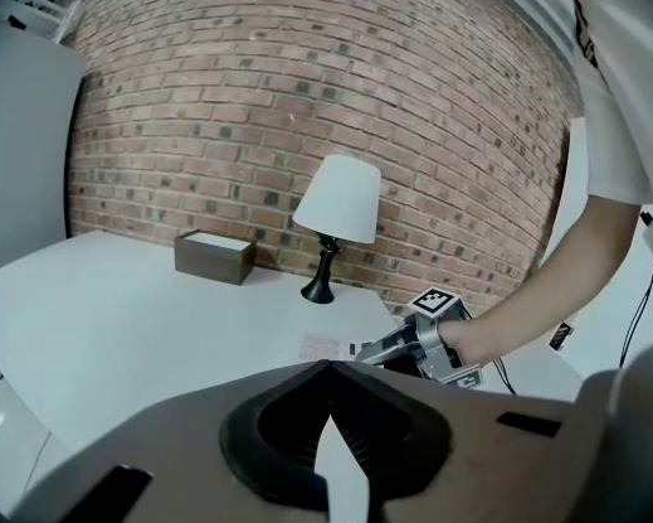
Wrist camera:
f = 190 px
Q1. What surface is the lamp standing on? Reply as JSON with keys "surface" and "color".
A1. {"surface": "table", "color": "white"}

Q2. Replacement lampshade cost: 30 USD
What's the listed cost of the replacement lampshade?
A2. The replacement lampshade costs 30 USD.

Q3. Let me know whether the point seen at x=322, y=349 is farther from the camera than 20 cm.
A3. Yes.

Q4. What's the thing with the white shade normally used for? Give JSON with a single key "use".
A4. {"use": "lighting a room or desk"}

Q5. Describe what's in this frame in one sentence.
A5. A gripper camera view of a white table by a brick wall, with a lamp and a brown box on it and a person's arm reaching in from the right holding a device with printed square markers.

